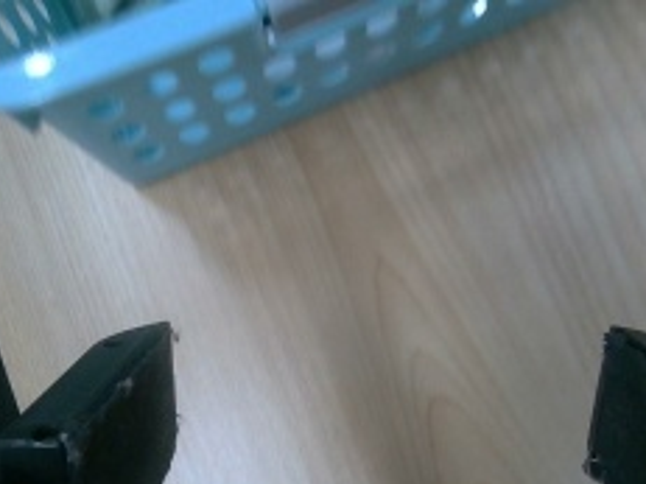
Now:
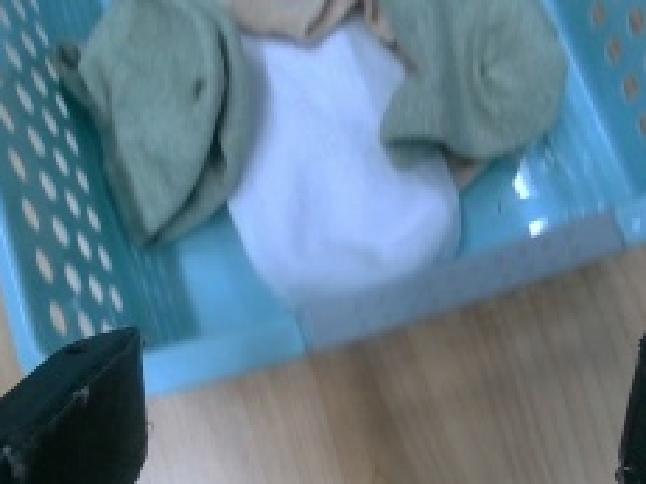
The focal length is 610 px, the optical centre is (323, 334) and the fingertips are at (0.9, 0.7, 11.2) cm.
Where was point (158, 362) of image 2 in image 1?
[81, 51]
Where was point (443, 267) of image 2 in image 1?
out of view
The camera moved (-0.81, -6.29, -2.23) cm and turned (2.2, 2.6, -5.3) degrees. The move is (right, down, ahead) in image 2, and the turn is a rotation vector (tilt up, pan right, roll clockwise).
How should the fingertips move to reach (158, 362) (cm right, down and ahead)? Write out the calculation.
Match in image 1: (81, 51)
Lens distortion: small
With the camera's turn undone = (81, 51) rotated by (-2.2, -2.6, 5.3) degrees = (79, 52)
Disparity in y = 52 - 362 = -310 px
Pixels from centre = 52 - 334 = -282 px
Depth = (focal length * move down - pixels from centre * move ahead) / disparity = (610 * (-6.29) - (-282) * (-2.23)) / (-310) = (-3836.9 - 628.86) / (-310) = -4465.76 / (-310) = 14.4 cm
Right of the camera = (x - centre x) * depth / focal length = (158 - 323) * 14.4 / 610 = -3.9 cm
Down from the camera = (y - centre y) * depth / focal length = (362 - 334) * 14.4 / 610 = 0.7 cm
Offset = (right, down, depth) - fingertips = (-3.9, 0.7, 14.4) - (0.9, 0.7, 11.2) = (-4.8, 0.0, 3.2) cm
Between the fingers? no
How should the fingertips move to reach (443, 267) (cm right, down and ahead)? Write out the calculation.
Match in image 1: out of view, so can't triangulate
Depth by eye ≈ 14.5 cm
Right of the camera = (x - centre x) * depth / focal length = (443 - 323) * 14.5 / 610 = 2.9 cm
Down from the camera = (y - centre y) * depth / focal length = (267 - 334) * 14.5 / 610 = -1.6 cm
Offset = (right, down, depth) - fingertips = (2.9, -1.6, 14.5) - (0.9, 0.7, 11.2) = (2.0, -2.3, 3.3) cm
Between the fingers? no
